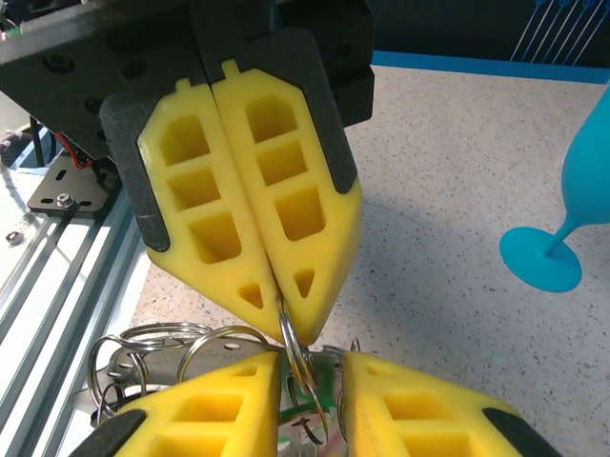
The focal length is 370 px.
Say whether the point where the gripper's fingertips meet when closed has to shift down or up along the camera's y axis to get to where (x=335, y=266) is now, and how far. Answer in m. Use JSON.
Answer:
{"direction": "up", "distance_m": 0.027}

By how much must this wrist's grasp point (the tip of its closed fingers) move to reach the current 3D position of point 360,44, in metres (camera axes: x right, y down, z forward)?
(0.016, -0.096, 0.027)

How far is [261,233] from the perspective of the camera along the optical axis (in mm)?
85

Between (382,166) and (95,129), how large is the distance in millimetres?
342

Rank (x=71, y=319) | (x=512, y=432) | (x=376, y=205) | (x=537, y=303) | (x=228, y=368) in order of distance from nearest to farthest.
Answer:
(x=512, y=432) → (x=228, y=368) → (x=71, y=319) → (x=537, y=303) → (x=376, y=205)

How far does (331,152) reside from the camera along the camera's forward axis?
0.281 ft

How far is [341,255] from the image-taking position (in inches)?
3.39

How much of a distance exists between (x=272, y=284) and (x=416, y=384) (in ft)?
0.120

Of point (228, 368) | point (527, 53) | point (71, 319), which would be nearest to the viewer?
point (228, 368)

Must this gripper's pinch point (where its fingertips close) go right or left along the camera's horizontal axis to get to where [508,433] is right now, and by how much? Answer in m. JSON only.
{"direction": "right", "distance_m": 0.029}

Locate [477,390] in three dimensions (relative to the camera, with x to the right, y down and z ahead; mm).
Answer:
(123, 114, 266)

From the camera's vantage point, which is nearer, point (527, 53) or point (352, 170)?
point (352, 170)

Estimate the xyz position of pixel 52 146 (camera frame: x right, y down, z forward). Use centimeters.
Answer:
(-27.3, -9.3, 39.7)

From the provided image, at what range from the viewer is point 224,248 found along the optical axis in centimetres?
9.2

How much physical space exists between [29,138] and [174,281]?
0.867 ft

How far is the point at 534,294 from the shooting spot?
0.322 meters

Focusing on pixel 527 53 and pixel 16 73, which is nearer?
pixel 16 73

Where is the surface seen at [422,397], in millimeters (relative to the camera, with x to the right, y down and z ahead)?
(22, 31, 70)

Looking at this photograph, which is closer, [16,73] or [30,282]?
[16,73]

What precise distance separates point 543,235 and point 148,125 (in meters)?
0.387

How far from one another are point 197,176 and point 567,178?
0.965ft

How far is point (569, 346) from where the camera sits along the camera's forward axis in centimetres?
29.3

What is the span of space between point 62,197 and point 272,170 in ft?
1.074

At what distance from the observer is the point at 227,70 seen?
85mm

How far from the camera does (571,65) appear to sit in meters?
0.641

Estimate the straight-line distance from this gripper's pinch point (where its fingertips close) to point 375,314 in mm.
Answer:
215

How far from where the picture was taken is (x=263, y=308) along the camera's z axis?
85 millimetres
